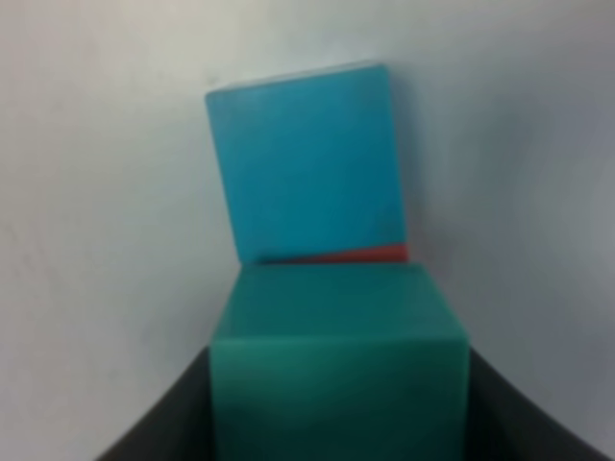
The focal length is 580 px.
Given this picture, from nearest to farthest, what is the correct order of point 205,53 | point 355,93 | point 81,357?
1. point 355,93
2. point 205,53
3. point 81,357

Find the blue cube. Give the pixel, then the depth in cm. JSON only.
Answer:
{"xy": [306, 163], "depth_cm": 14.4}

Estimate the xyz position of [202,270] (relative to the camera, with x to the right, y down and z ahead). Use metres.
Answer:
(-0.033, 0.012, 0.178)

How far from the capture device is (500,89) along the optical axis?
0.546 ft

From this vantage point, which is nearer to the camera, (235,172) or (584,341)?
(235,172)

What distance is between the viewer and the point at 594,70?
0.544 feet

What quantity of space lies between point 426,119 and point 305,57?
3.9 cm

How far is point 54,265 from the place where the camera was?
6.93 inches

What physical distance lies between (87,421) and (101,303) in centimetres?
9.6

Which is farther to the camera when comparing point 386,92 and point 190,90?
point 190,90

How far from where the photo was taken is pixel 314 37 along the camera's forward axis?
0.160 meters

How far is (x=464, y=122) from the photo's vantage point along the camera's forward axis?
0.169 meters

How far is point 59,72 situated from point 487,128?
0.395 ft

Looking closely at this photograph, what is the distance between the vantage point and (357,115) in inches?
5.55

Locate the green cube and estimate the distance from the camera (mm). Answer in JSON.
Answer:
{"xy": [338, 365], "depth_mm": 114}

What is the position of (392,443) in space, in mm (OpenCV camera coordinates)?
(16, 42, 117)

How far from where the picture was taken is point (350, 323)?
0.119 m

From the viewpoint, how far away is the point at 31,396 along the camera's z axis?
0.617 ft

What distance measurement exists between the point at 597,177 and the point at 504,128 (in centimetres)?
3.3
